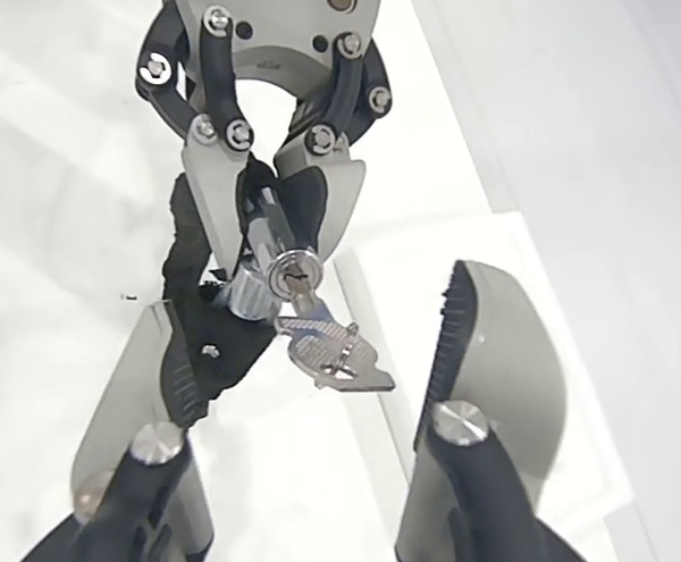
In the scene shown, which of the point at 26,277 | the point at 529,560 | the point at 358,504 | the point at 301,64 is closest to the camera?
the point at 529,560

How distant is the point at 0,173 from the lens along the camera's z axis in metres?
0.43

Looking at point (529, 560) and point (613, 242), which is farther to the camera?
point (613, 242)

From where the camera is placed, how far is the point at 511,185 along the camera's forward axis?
1.45m

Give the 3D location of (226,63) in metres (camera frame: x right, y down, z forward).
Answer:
(-0.038, -0.069, 0.174)

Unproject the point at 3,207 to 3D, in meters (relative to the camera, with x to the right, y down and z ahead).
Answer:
(-0.268, -0.058, 0.421)

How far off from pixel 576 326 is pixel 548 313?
94.1 cm

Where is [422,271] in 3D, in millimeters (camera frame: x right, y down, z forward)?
(71, -8, 505)

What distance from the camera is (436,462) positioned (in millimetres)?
82

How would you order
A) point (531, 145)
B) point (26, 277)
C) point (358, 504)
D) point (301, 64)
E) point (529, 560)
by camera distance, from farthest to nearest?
point (531, 145)
point (358, 504)
point (26, 277)
point (301, 64)
point (529, 560)

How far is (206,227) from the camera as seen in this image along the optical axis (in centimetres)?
19.1

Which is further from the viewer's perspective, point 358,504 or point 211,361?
point 358,504

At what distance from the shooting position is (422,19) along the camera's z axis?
5.091 feet

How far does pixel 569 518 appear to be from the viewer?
47.8cm

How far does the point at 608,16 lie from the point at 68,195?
2.07 m

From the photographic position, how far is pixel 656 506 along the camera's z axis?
1.30 meters

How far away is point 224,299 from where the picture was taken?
0.647ft

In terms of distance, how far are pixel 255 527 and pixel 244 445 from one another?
63 millimetres

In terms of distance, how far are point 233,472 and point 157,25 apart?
1.110 feet

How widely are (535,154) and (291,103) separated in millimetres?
1153

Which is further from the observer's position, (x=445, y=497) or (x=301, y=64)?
(x=301, y=64)

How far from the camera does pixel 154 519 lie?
0.244 ft

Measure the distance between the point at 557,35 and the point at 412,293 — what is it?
1.63m
